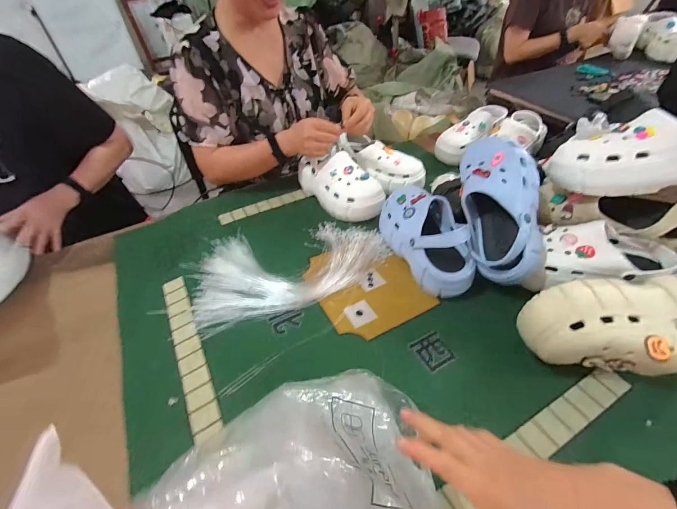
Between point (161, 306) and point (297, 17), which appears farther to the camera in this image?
point (297, 17)

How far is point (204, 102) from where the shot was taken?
0.760m

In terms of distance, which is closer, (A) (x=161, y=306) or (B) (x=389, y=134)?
(A) (x=161, y=306)

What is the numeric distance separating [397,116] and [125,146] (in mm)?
904

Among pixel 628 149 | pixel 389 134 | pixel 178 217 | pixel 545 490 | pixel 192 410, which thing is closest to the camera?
pixel 545 490

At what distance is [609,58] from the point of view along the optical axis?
4.214 feet

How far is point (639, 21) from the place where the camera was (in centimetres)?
114.6

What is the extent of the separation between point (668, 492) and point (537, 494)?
0.078m

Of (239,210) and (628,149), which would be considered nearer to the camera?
(628,149)

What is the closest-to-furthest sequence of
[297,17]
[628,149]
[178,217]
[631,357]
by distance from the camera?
[631,357], [628,149], [178,217], [297,17]

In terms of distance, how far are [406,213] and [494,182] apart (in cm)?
16.0

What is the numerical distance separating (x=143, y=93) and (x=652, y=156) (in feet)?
7.871

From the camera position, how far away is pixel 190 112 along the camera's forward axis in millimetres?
756

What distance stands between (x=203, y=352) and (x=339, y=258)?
0.288 m

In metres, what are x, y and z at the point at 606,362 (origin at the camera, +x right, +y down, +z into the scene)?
(0.349, 0.141, 0.421)

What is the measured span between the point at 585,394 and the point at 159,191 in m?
2.358

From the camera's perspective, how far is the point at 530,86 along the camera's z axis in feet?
3.947

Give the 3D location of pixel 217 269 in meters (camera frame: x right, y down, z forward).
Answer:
(-0.242, 0.030, 0.647)

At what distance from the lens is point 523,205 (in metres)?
0.511

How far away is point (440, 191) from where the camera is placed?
0.699 metres

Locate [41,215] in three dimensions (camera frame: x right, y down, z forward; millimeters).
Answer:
(-658, -86, 718)

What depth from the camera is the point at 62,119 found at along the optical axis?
2.592ft

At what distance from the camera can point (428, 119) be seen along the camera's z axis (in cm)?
120.8
